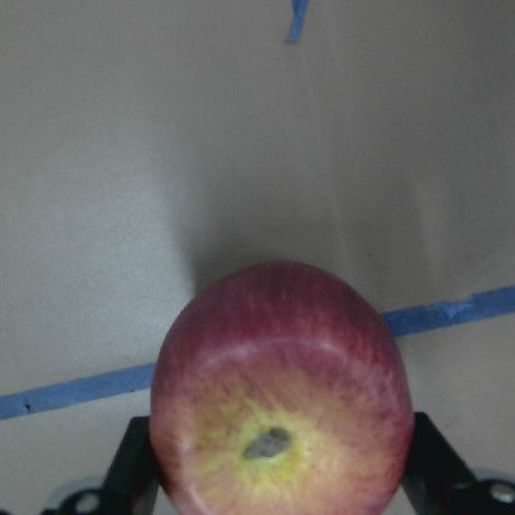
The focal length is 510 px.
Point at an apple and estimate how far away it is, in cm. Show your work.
Location: (282, 415)
Edge pixels: (151, 388), (408, 388)
Apparent size = 408 - 151 = 257 px
Physical size: about 6.2 cm
Distance = focal length * physical size / apparent size = 510 * 6.2 / 257 = 12.3 cm
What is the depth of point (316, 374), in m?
0.113
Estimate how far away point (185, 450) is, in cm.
11.6
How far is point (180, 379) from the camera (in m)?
0.118
